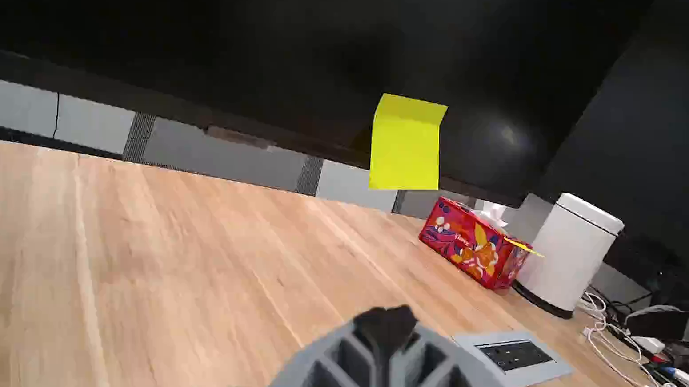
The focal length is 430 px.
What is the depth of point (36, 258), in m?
0.37
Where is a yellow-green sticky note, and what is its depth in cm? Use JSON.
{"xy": [404, 136], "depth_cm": 34.0}
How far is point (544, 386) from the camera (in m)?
0.63
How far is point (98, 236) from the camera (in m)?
0.46
